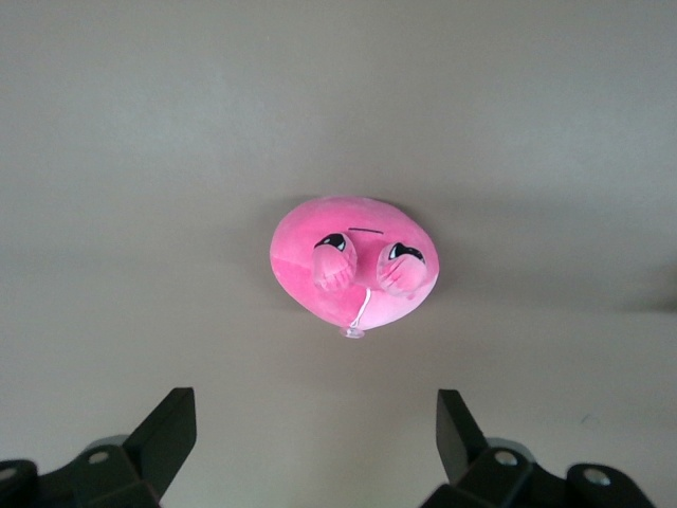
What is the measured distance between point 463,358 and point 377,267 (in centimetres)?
27.4

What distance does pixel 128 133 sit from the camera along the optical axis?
1.668ft

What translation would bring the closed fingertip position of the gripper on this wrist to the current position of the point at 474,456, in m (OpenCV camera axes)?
(0.048, -0.007, -0.050)

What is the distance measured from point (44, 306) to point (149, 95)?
32.7cm

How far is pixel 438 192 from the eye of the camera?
52.5 centimetres

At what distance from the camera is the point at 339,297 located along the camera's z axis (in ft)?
1.36

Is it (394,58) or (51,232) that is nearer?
(394,58)

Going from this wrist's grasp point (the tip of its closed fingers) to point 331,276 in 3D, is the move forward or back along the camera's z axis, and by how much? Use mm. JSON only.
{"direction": "forward", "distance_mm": 189}

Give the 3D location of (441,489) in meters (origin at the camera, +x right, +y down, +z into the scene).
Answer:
(0.021, 0.050, 0.087)

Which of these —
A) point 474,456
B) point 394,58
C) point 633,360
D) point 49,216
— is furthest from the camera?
point 633,360

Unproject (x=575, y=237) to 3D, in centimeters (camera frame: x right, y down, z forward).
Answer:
(30.9, -2.8, 53.8)

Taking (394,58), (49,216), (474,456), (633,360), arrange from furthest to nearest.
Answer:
(633,360)
(49,216)
(394,58)
(474,456)

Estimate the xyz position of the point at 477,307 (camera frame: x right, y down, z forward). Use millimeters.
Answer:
(186, 67, 562)

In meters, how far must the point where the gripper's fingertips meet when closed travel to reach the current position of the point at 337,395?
0.45

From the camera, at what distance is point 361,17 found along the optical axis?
0.48 meters

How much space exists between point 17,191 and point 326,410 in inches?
20.07

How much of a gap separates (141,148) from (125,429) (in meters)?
0.41

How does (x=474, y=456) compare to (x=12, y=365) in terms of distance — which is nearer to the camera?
(x=474, y=456)

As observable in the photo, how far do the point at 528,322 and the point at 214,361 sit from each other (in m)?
0.45

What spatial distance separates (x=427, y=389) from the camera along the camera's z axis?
0.59 m

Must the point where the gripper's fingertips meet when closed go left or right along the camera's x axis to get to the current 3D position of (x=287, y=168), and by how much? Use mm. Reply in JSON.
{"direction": "left", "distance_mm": 59}

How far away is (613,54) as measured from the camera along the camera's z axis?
484 mm

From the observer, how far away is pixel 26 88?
496 millimetres

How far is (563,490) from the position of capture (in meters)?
0.10

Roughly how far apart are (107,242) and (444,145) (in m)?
0.46

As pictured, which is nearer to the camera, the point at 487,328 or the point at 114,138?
the point at 114,138

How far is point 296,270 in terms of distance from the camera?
16.93 inches
